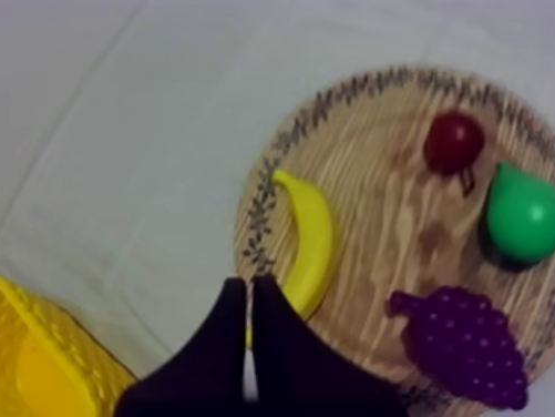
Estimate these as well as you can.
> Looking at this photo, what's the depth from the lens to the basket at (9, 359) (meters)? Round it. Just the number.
0.42
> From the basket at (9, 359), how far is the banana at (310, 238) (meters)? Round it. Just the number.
0.39
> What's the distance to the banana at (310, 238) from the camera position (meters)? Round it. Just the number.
0.36
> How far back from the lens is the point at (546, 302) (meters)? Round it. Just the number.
0.31
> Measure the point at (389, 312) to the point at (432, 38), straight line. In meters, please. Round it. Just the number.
0.29
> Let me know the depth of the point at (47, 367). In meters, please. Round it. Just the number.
0.42
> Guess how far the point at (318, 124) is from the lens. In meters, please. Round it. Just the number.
0.42
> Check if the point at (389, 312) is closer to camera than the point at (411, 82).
Yes
